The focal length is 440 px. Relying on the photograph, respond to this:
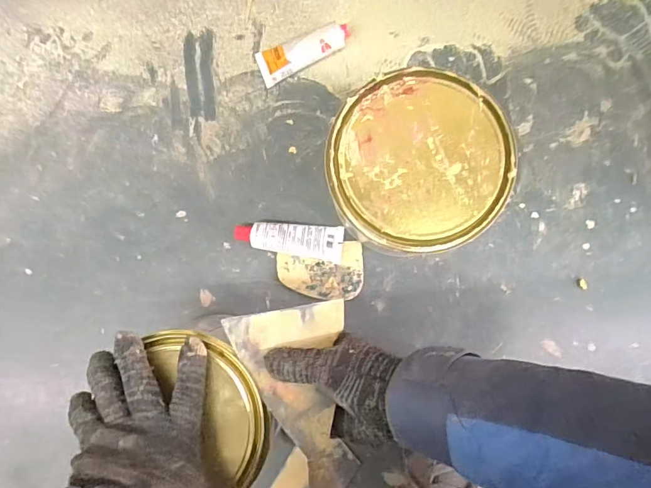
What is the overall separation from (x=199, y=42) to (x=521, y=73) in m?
0.387

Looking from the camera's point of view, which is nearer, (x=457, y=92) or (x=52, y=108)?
(x=457, y=92)

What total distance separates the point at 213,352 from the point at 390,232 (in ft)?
0.619

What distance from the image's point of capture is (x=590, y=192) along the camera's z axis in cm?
51.1

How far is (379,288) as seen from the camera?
515 mm

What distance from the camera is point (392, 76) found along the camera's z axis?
38.9 cm

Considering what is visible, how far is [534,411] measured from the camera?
0.936 feet

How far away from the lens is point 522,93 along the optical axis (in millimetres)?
519

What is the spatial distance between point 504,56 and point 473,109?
0.193 metres

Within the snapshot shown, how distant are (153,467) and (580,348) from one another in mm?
449

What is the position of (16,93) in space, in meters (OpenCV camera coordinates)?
(-0.383, -0.187, 0.551)

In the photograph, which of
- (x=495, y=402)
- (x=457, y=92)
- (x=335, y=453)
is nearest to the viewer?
(x=495, y=402)

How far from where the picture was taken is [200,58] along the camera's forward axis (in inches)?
21.27

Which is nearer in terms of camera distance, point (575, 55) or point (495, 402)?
point (495, 402)

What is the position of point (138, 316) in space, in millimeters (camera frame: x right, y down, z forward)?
(-221, 86, 525)

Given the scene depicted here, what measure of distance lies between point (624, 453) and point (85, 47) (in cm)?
65.5

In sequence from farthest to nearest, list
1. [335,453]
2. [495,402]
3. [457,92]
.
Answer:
[335,453] > [457,92] > [495,402]

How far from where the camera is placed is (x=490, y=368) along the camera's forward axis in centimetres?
33.2

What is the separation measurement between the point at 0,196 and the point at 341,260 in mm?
427

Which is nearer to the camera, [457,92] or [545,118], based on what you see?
[457,92]

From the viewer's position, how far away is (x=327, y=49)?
1.684 feet

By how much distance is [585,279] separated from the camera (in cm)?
50.2

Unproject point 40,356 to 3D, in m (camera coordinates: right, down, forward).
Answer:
(-0.344, 0.136, 0.536)
